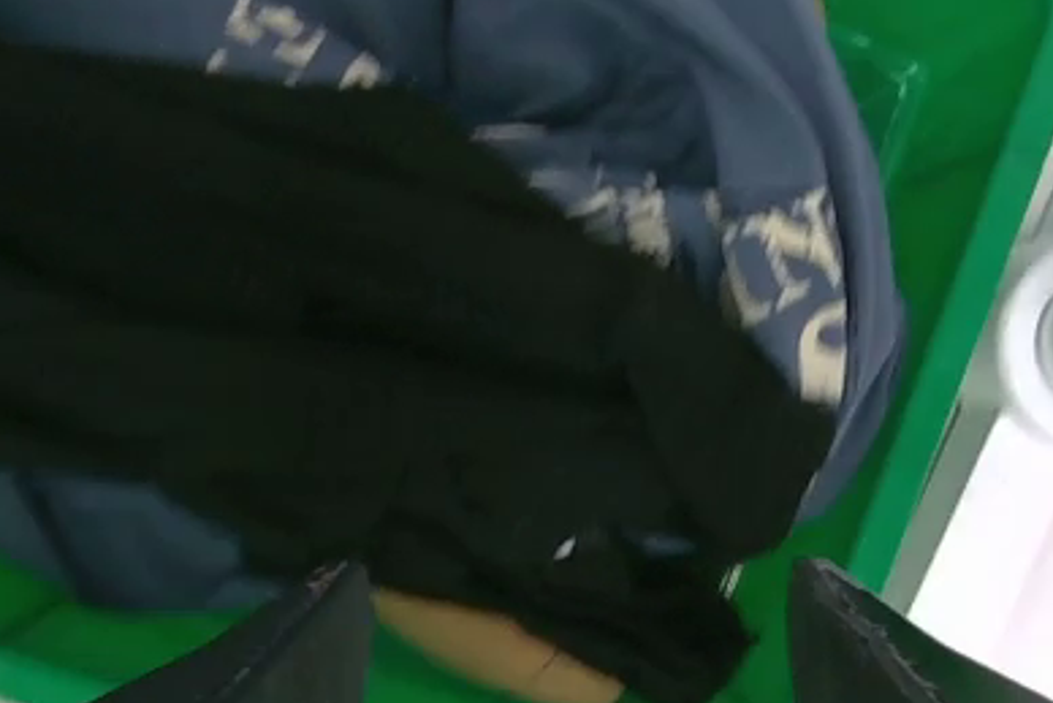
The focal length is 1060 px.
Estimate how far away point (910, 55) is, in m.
0.29
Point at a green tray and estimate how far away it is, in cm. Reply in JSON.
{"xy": [962, 9], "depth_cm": 25.9}
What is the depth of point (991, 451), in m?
0.29
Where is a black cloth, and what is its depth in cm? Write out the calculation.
Location: (291, 308)
Opposite edges: (150, 479), (281, 90)
Apparent size = √((281 - 150)² + (479 - 90)²) = 410 px
Actual size ≈ 8.3 cm
Distance from the camera = focal length × actual size / apparent size = 1060 × 8.3 / 410 = 21.5 cm
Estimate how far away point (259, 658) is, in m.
0.10
